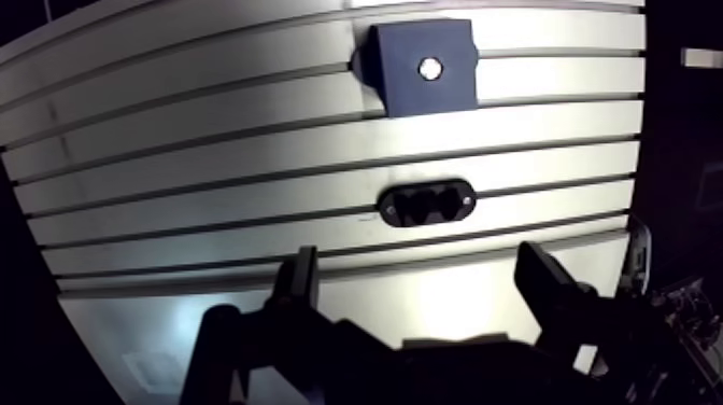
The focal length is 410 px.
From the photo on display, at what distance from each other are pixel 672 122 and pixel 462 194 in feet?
5.28

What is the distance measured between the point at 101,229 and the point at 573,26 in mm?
584

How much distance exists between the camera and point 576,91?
0.37m

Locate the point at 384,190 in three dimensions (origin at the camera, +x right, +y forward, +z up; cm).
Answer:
(4.0, 42.6, 1.7)

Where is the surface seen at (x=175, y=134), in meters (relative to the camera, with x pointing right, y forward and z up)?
(-0.175, 0.396, 0.075)

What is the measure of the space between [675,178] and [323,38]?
187.4 centimetres

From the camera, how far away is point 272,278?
477 millimetres

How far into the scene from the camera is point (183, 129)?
15.55 inches

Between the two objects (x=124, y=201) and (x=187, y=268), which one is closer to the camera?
(x=124, y=201)

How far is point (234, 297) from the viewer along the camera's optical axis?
0.47 m

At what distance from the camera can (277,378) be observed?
0.54 meters

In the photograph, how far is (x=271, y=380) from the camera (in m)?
0.54

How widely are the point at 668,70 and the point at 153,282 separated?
1.85 metres

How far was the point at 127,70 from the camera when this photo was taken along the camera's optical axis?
0.36m

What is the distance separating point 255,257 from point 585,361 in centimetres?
53.5

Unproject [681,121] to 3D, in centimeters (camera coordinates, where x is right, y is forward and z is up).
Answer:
(145.8, 132.5, 37.1)

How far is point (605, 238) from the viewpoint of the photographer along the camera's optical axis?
1.458 feet

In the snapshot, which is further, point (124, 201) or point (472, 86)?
point (124, 201)

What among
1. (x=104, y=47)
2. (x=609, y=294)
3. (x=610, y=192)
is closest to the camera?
(x=104, y=47)

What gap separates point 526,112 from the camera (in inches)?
15.22

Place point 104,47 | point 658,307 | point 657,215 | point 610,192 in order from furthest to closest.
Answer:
point 658,307
point 657,215
point 610,192
point 104,47

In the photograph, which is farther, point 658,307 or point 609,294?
point 658,307

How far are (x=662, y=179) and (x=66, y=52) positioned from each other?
2.04m
